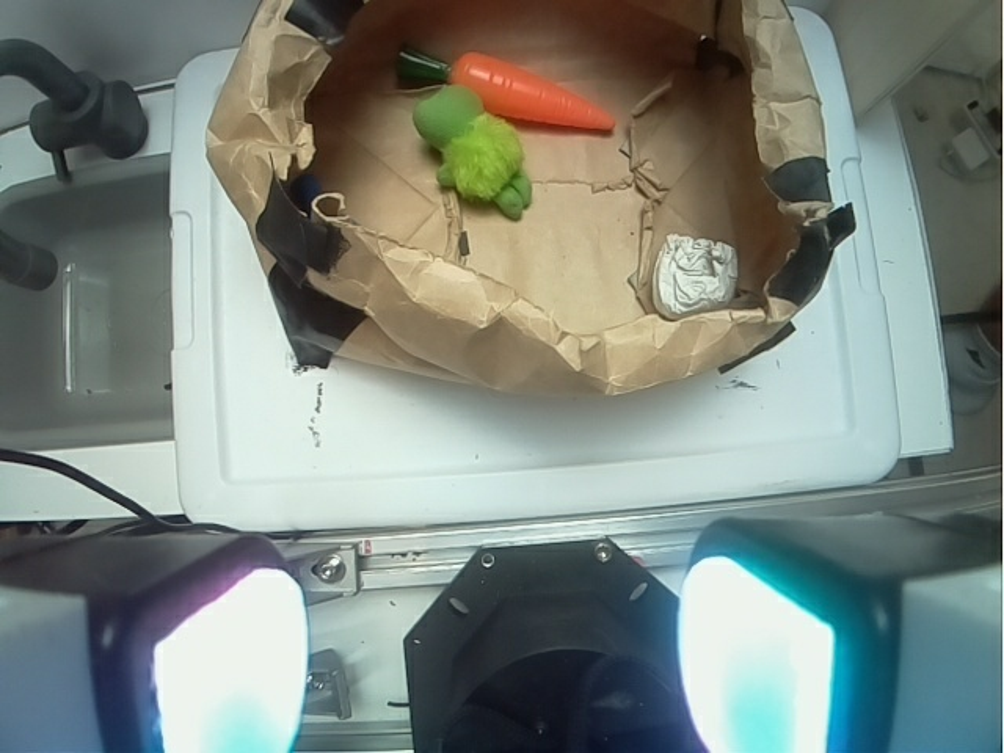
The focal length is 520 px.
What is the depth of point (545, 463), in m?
0.310
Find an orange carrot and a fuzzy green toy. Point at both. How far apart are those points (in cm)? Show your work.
Orange carrot: at (513, 93), depth ~ 31.0 cm
Fuzzy green toy: at (479, 145), depth ~ 29.2 cm
Difference across the image ~ 4.7 cm
Depth difference = 31.0 - 29.2 = 1.8 cm
Total distance = sqrt(difference across the image**2 + depth difference**2) = sqrt(4.7**2 + 1.8**2) = 5.0 cm
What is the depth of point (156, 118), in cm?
34.5
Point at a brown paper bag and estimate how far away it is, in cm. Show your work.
Location: (402, 275)
Edge pixels: (231, 197), (829, 197)
Span in pixels = 829 - 231 = 598 px
Real span ~ 24.3 cm
Depth = focal length * real span / span in pixels = 520 * 24.3 / 598 = 21.1 cm
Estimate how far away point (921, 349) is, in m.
0.306
